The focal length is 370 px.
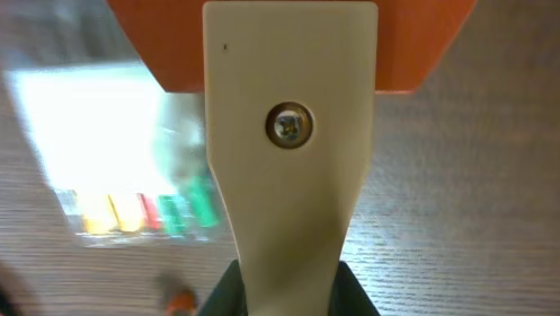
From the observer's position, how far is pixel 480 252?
216 millimetres

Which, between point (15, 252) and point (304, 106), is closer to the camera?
point (304, 106)

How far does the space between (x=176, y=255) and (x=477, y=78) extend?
184mm

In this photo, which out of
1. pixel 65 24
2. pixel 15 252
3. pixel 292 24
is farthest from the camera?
pixel 15 252

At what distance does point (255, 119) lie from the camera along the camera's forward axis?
0.06 meters

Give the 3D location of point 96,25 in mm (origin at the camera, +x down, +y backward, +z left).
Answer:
(-48, -131, 67)

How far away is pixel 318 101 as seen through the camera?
0.208ft

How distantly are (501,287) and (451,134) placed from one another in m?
0.11

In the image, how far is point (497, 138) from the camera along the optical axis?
0.622 ft

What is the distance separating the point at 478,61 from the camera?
0.17 m

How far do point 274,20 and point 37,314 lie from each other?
23.9 centimetres

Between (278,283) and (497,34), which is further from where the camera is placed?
(497,34)

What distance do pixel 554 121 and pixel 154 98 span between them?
0.650 feet

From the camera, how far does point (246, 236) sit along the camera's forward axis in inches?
2.83

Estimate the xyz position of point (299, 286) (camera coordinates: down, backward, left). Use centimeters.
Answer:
(2.7, -7.7, -0.4)

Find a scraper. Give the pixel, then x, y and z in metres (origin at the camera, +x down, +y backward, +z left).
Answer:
(289, 167), at (0.002, -0.066, -0.002)

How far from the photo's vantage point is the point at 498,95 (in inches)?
7.12

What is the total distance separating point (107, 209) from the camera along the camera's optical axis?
0.17 m
